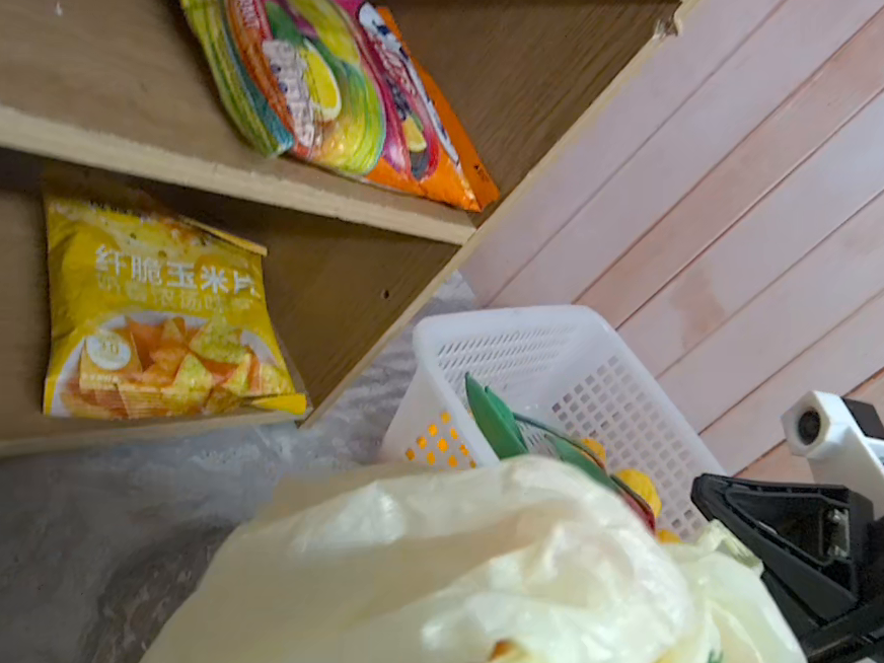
- the yellow chip packet near (159, 317) width estimate: 11 centimetres
- further back: the bright candy packet near (328, 93) or the yellow chip packet near (159, 317): The yellow chip packet
